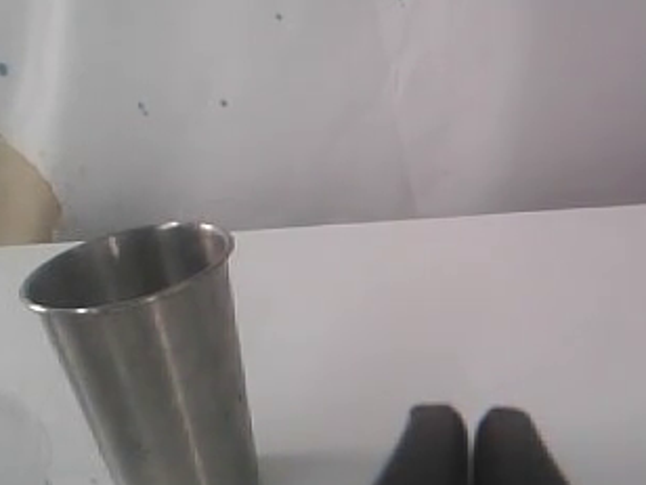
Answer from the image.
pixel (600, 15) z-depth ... 73.8cm
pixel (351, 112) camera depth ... 84.1cm
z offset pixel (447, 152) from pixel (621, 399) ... 35.0cm
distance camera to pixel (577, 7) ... 74.1cm
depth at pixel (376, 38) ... 80.6cm
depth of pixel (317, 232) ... 81.1cm
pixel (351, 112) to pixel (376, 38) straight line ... 6.6cm
